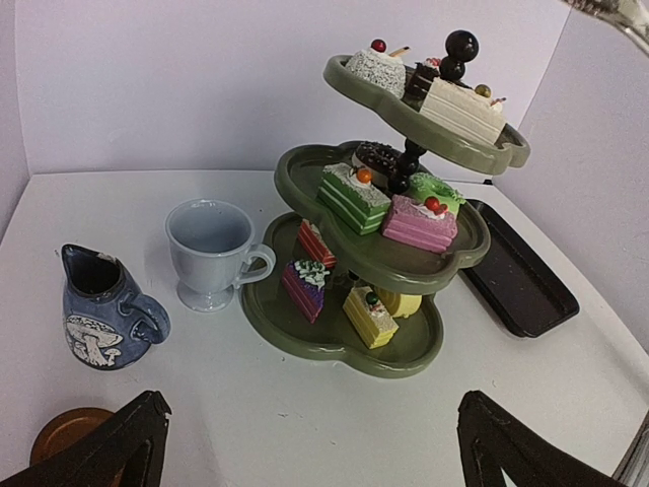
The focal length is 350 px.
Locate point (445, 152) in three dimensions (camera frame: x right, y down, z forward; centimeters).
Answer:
(8.6, -5.6, 21.0)

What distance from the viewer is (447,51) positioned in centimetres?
25.1

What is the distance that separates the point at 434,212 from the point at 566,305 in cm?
46.8

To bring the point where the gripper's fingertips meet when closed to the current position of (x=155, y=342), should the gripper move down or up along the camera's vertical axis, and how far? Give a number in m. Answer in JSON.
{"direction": "down", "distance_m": 0.038}

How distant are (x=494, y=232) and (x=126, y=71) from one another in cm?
75.6

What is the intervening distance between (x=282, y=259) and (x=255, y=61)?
318 mm

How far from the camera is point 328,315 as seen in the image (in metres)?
0.391

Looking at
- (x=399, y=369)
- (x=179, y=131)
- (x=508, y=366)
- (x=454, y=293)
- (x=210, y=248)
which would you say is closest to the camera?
(x=399, y=369)

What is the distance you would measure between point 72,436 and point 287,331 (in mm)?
239

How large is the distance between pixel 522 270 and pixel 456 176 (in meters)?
0.357

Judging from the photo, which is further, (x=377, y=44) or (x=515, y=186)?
(x=515, y=186)

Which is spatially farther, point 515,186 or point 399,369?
point 515,186

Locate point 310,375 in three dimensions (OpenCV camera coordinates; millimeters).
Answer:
(-3, 138, 329)

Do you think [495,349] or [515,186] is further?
[515,186]

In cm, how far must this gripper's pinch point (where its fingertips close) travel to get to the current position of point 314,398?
23.9

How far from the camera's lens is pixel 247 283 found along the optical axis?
1.254ft

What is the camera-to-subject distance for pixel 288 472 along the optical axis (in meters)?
0.246

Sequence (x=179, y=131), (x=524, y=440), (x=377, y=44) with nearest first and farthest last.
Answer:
(x=524, y=440) → (x=377, y=44) → (x=179, y=131)

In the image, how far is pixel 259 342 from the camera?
345mm

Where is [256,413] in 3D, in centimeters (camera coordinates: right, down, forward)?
(-5.3, 15.8, 28.3)

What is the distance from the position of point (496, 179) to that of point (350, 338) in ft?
2.713

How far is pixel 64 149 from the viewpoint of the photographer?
0.455m

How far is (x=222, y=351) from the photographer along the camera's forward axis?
1.063ft

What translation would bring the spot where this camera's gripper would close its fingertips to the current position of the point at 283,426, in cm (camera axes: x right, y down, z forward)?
(-2.7, 11.7, 18.6)

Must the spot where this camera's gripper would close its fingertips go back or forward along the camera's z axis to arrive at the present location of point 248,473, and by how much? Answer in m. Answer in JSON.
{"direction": "forward", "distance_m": 0.144}

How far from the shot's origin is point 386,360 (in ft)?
1.172

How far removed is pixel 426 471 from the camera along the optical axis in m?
0.269
